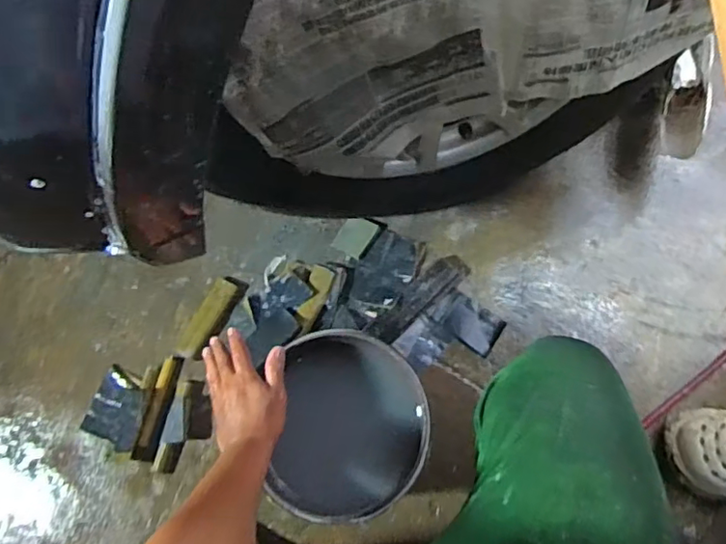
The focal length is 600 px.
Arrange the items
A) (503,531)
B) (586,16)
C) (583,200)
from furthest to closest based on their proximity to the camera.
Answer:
1. (583,200)
2. (586,16)
3. (503,531)

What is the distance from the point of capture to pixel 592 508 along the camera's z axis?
1.889 feet

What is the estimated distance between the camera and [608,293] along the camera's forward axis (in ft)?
3.387

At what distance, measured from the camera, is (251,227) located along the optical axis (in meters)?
1.148

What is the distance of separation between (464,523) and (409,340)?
0.459m

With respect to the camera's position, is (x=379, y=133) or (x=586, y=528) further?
(x=379, y=133)

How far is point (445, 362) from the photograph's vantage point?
100.6 cm

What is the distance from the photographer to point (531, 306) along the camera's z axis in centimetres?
102.3

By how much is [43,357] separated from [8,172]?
0.761 metres

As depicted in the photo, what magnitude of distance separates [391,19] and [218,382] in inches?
18.85

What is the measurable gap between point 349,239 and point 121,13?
0.775 meters

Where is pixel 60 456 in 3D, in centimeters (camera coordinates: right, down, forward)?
(-50.8, 31.1, 102.8)

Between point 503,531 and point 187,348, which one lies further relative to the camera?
point 187,348

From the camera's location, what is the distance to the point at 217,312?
1.056 metres

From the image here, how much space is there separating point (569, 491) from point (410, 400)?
23.7 cm

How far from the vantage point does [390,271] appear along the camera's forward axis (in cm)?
105.6

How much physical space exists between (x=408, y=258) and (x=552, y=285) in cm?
25.6

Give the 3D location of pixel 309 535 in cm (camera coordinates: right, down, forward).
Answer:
(-8.3, 41.3, 94.3)

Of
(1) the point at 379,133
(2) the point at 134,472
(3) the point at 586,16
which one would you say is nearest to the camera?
(3) the point at 586,16

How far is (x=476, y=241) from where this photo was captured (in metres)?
1.071

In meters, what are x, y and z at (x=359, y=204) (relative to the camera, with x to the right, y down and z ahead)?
(-0.005, -0.119, 1.052)

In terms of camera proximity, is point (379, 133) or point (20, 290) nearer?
point (379, 133)

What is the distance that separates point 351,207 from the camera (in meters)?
1.049
